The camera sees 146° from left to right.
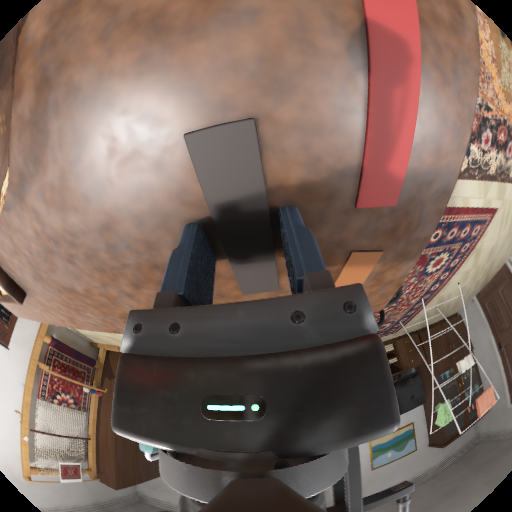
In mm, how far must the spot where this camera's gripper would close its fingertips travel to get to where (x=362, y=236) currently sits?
88

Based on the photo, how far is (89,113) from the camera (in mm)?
59

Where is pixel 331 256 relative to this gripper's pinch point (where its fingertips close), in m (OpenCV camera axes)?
(0.067, 0.013, 0.021)

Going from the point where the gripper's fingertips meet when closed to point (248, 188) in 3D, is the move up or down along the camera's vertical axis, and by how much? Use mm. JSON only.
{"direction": "up", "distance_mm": 23}

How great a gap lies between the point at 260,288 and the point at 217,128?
0.130 metres

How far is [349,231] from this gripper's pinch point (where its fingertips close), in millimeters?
75

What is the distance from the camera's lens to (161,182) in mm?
97

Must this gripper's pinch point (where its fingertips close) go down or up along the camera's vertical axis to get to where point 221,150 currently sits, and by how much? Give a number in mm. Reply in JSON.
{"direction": "up", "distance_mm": 37}

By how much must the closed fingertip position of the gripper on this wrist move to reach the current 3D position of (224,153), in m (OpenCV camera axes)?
(-0.007, -0.036, -0.044)

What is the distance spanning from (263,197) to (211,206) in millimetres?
29

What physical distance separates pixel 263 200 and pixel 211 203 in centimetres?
2.9

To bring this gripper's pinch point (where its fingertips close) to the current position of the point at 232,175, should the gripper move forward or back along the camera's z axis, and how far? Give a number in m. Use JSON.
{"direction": "back", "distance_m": 0.035}

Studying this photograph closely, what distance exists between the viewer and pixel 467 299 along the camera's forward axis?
71.87 inches

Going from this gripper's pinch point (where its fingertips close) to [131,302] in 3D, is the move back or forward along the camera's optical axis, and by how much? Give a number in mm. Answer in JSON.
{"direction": "forward", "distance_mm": 62}

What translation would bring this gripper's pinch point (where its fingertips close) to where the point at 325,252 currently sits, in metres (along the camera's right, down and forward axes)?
(0.061, 0.010, 0.017)

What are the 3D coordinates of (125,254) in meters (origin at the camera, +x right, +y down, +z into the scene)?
(-0.103, -0.001, 0.136)

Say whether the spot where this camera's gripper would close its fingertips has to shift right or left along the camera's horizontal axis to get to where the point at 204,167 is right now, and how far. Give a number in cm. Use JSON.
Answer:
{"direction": "left", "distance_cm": 1.8}

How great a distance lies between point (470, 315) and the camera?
192.4cm

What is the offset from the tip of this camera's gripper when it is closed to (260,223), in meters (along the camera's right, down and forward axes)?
(0.010, -0.007, -0.010)

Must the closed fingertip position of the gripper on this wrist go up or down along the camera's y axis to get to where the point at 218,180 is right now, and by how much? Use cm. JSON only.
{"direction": "up", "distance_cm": 2.6}
